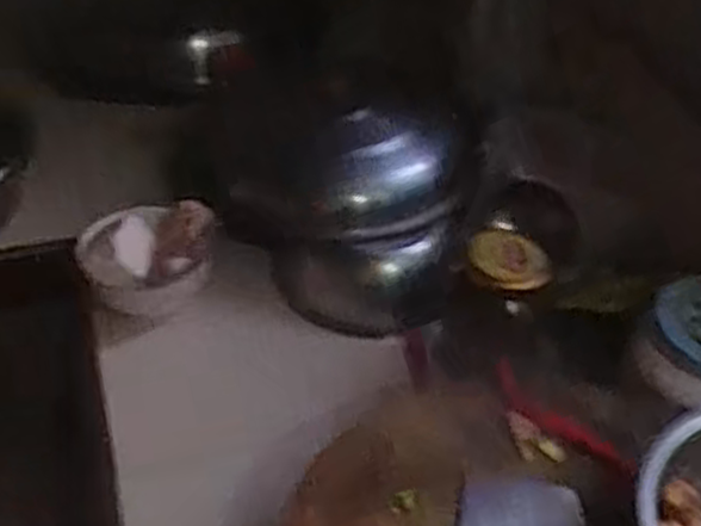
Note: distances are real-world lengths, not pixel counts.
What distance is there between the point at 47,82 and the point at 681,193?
0.78 metres

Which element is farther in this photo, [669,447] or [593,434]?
[593,434]

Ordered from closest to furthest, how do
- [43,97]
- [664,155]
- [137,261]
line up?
[137,261]
[664,155]
[43,97]

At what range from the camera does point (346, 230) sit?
97.1 centimetres

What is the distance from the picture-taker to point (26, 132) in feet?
3.90

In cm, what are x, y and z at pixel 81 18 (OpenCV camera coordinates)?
(-29.8, -27.2, 105.0)

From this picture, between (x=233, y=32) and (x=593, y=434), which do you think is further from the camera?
(x=233, y=32)

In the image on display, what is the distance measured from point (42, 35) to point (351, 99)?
1.189 ft

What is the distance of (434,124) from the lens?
3.299 feet

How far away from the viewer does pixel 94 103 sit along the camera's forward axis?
1.25 m

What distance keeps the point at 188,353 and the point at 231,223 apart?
0.469 feet

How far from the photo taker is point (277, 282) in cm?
97.6

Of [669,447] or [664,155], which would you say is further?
[664,155]

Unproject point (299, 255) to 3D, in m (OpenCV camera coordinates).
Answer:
(-0.053, -0.007, 0.978)

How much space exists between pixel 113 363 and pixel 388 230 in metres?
0.31

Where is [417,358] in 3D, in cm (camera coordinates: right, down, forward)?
(7.0, 9.9, 95.8)

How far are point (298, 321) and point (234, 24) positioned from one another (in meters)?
0.41

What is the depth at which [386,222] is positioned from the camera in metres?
0.97

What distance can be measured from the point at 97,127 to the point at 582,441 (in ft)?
2.66

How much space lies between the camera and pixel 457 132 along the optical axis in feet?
3.26

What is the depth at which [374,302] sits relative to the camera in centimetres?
96.7

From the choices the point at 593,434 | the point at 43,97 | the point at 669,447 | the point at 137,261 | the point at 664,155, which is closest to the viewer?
the point at 669,447

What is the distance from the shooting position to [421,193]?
0.96m
